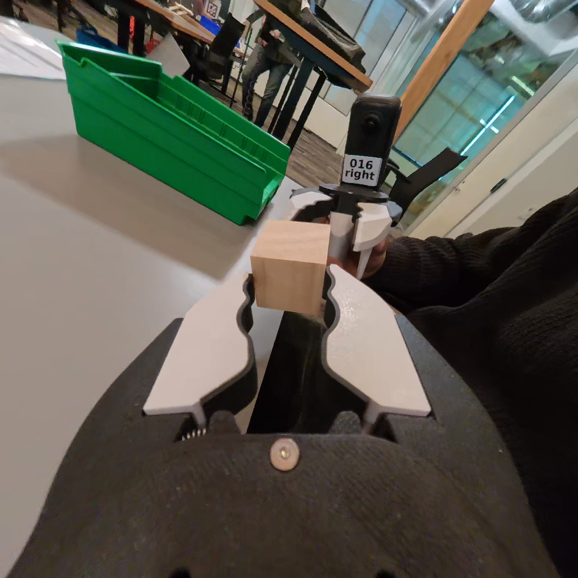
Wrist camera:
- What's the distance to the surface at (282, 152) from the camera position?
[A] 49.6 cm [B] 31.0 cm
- A
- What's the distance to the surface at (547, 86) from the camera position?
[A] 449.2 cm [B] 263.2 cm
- B
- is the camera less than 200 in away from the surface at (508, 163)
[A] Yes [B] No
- A
